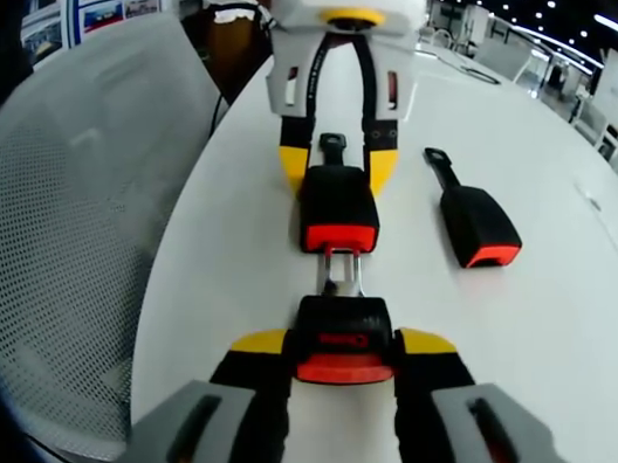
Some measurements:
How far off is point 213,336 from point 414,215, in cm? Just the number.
17.1
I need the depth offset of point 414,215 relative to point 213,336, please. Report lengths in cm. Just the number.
5.7
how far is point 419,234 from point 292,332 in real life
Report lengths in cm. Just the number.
12.1
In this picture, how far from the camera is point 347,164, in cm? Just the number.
23.0
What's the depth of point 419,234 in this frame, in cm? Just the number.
17.5
